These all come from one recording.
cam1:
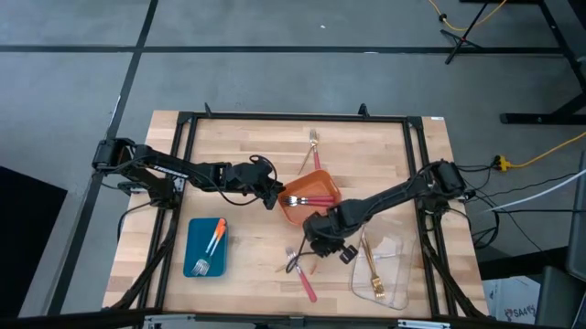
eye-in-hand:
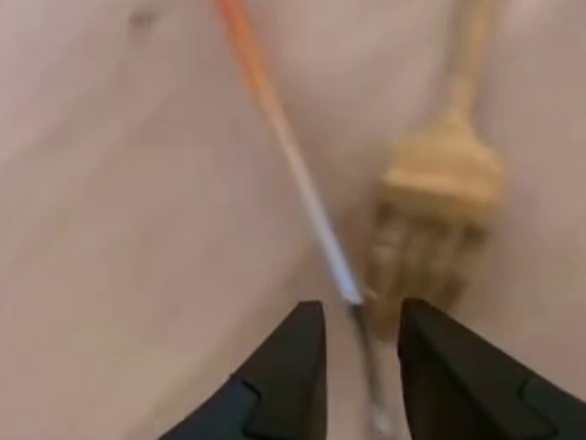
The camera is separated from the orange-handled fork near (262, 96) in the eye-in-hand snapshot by 13.8 centimetres.
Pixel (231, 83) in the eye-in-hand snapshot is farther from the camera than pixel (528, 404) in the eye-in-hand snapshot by 7.2 centimetres.
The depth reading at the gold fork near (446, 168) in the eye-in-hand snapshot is 12.0 centimetres.
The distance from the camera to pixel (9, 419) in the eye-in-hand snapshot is 14.6 centimetres.
